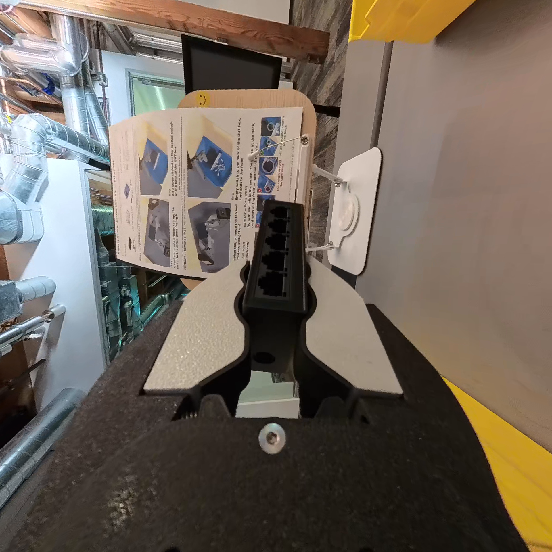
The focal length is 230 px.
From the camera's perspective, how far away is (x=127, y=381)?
64 mm

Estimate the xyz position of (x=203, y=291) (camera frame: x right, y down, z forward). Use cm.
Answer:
(-3.0, 0.7, 9.8)

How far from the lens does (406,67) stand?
33.7 centimetres

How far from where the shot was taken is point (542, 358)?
18.4 centimetres

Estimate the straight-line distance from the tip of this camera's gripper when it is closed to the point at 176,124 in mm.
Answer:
383

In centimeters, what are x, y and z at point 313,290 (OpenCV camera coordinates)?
(1.6, 0.6, 10.1)

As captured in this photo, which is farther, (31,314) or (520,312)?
(31,314)

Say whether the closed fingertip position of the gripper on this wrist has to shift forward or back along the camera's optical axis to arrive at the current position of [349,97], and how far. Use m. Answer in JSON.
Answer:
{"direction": "forward", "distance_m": 0.356}

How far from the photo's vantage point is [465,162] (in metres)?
0.249

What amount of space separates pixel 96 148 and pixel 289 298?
11.653 feet

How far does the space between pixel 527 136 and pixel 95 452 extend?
13.06 inches

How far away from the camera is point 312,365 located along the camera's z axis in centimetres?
7.0

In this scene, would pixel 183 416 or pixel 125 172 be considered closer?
pixel 183 416

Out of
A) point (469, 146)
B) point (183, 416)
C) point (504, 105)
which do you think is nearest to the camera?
point (183, 416)

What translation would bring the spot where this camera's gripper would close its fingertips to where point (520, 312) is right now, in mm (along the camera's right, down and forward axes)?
(211, 39, 55)

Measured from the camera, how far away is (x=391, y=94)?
36.9 cm

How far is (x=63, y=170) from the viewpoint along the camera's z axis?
2.232 m

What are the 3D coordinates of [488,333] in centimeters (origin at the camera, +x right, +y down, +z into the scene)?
(20.4, 5.5, 22.3)

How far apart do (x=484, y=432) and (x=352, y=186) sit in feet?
1.372

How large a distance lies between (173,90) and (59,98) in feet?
4.741

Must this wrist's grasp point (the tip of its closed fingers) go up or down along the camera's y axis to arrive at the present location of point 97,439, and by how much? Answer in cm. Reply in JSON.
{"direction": "down", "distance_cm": 4.5}

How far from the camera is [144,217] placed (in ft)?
1.502

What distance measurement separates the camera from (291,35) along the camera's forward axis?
90.87 inches

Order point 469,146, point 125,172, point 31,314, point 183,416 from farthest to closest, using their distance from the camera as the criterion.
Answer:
point 31,314 > point 125,172 > point 469,146 > point 183,416

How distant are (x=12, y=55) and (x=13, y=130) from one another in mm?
892

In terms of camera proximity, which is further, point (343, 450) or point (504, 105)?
point (504, 105)

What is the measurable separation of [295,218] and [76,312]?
10.846ft
